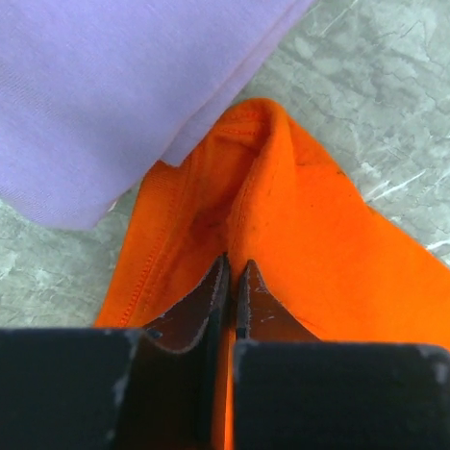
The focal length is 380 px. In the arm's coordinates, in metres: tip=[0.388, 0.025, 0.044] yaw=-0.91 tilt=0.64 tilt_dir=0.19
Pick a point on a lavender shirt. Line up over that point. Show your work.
Lavender shirt: at (80, 87)
Spot straight below the gripper: (223, 244)
Error right in the picture ~ -0.049 m
Error up in the picture ~ 0.066 m
Picture right, in the arm's axes = (cos(yaw), sin(yaw)) = (cos(-0.91), sin(-0.91)) = (0.614, -0.790)
Picture up, in the arm's axes = (-sin(yaw), cos(yaw)) = (0.790, 0.614)
Move = error right * picture right + error up * picture up = -0.049 * (0.614, -0.790) + 0.066 * (0.790, 0.614) = (0.022, 0.079) m
New position = tip + move = (0.388, 0.025) + (0.022, 0.079) = (0.410, 0.104) m
Distance to move = sqrt(0.022**2 + 0.079**2) = 0.082 m
Already lined up (within 0.02 m)? 0.082 >= 0.02, so no
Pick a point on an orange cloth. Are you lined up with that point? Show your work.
Orange cloth: at (260, 194)
Spot straight below the gripper: (223, 244)
Error right in the picture ~ 0.013 m
Error up in the picture ~ 0.025 m
Picture right, in the arm's axes = (cos(yaw), sin(yaw)) = (cos(-0.91), sin(-0.91)) = (0.614, -0.790)
Picture up, in the arm's axes = (-sin(yaw), cos(yaw)) = (0.790, 0.614)
Move = error right * picture right + error up * picture up = 0.013 * (0.614, -0.790) + 0.025 * (0.790, 0.614) = (0.028, 0.005) m
New position = tip + move = (0.388, 0.025) + (0.028, 0.005) = (0.416, 0.030) m
Distance to move = sqrt(0.028**2 + 0.005**2) = 0.028 m
Lined up (within 0.02 m)? 0.028 >= 0.02, so no
